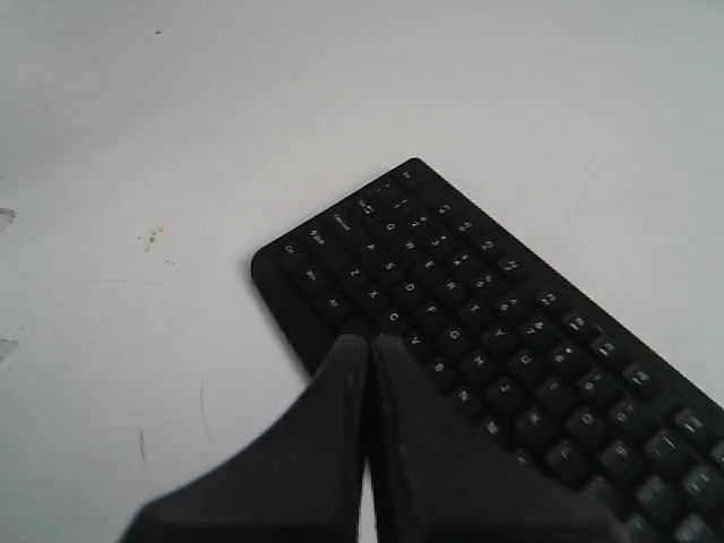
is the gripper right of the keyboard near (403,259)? No.
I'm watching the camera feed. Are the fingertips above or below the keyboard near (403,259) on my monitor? Below.
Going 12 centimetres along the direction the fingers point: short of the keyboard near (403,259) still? Yes.
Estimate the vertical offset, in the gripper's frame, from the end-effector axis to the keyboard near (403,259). Down: 4.7 centimetres.
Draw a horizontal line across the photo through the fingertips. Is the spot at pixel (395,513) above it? No.
